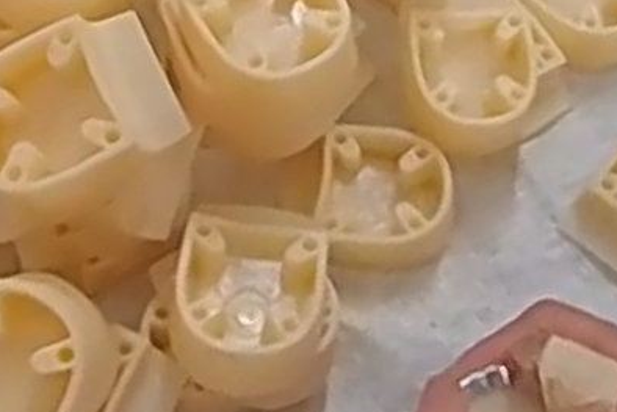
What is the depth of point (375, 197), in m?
0.42
